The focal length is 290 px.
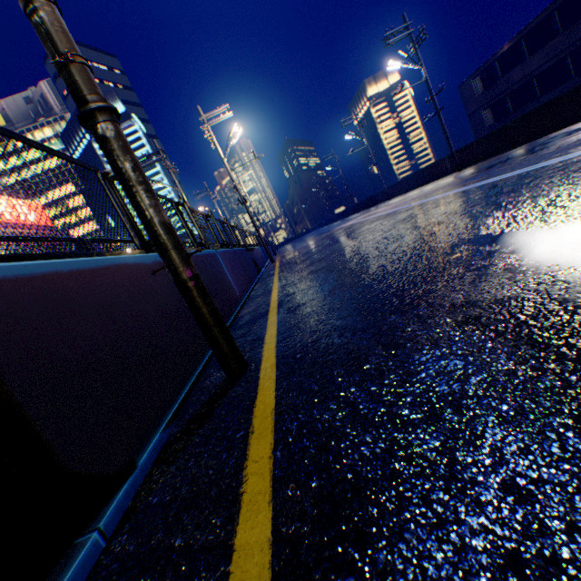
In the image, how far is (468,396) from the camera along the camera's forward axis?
110 centimetres

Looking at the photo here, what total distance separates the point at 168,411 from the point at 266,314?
221 centimetres

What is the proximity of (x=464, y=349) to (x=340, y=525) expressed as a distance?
94cm

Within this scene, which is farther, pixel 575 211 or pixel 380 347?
pixel 575 211

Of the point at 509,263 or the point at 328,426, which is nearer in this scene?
the point at 328,426

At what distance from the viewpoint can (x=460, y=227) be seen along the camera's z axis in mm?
3805

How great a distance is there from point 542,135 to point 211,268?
16.4 metres

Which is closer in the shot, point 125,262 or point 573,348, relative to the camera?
point 573,348

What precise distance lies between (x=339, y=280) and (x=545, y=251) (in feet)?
7.84

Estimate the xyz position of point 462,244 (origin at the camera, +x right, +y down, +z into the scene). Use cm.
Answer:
(179, -48, 302)

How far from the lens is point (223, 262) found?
268 inches

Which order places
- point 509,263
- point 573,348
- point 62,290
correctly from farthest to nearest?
point 509,263 → point 62,290 → point 573,348

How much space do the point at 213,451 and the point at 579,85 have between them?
17.2 m

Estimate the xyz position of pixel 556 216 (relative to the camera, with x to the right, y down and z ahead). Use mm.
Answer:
(2312, -644, 2529)

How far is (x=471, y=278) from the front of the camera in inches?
83.2

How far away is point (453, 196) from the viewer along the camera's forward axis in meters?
7.45

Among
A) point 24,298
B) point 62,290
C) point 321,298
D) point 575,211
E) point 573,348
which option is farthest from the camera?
point 321,298

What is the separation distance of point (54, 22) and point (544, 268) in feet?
11.8

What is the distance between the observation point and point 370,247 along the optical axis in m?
5.73

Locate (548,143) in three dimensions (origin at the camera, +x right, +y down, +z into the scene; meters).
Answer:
(8.06, -4.58, 9.07)

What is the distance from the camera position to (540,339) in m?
1.21

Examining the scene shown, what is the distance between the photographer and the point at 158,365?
2436mm

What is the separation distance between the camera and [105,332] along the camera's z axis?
6.61ft
